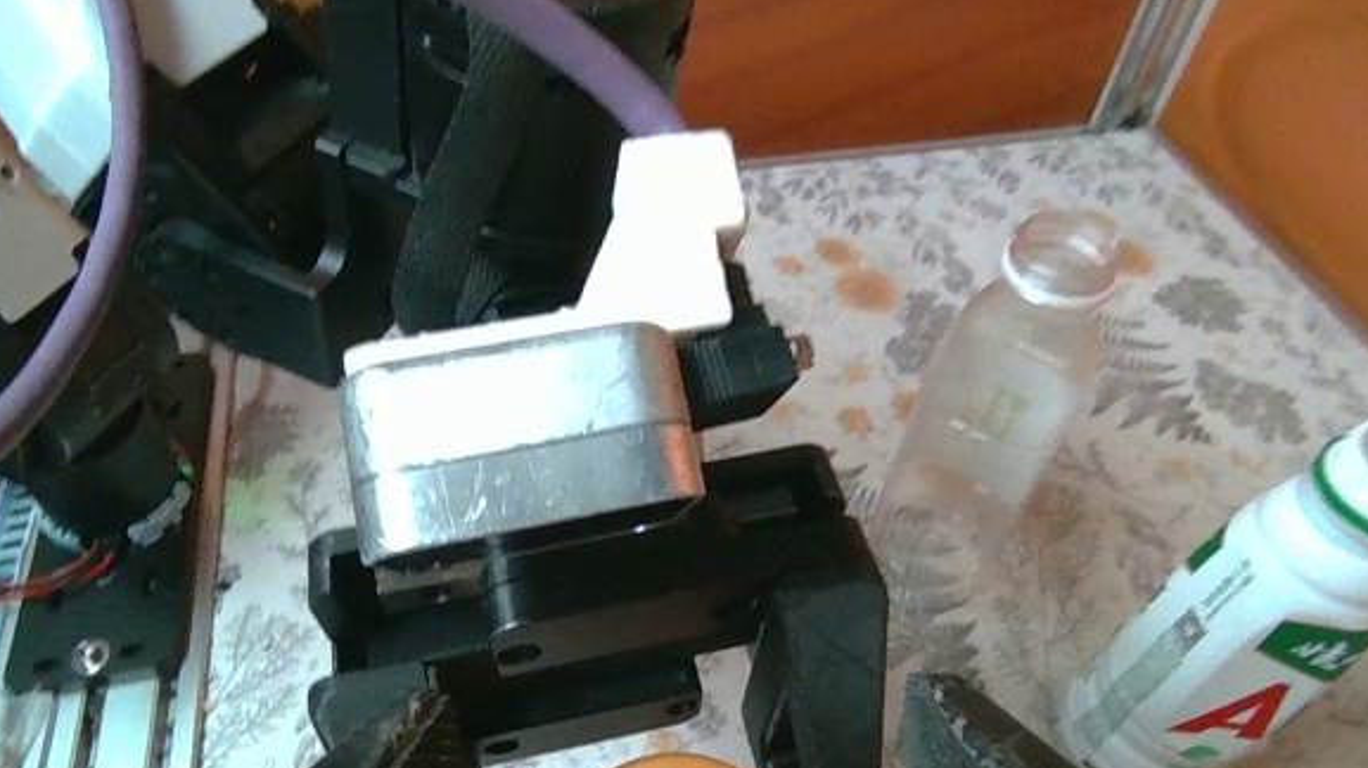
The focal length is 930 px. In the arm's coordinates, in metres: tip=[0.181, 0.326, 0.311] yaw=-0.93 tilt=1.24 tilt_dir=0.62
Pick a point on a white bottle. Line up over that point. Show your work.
White bottle: at (1008, 380)
Spot straight below the gripper: (676, 756)
Offset right in the picture ≈ 0.140 m
Offset up in the picture ≈ 0.213 m
Picture right, in the arm's axes = (cos(yaw), sin(yaw)) = (cos(-0.93), sin(-0.93)) = (0.598, -0.802)
Picture up, in the arm's axes = (-sin(yaw), cos(yaw)) = (0.802, 0.598)
Move = offset right · picture right + offset up · picture up = 0.140 · (0.598, -0.802) + 0.213 · (0.802, 0.598) = (0.255, 0.015) m
New position = tip + move = (0.181, 0.326) + (0.255, 0.015) = (0.436, 0.341) m
Length of the move = √(0.255² + 0.015²) = 0.255 m
Lined up before the move (within 0.02 m)? 0.255 ≥ 0.02, so no
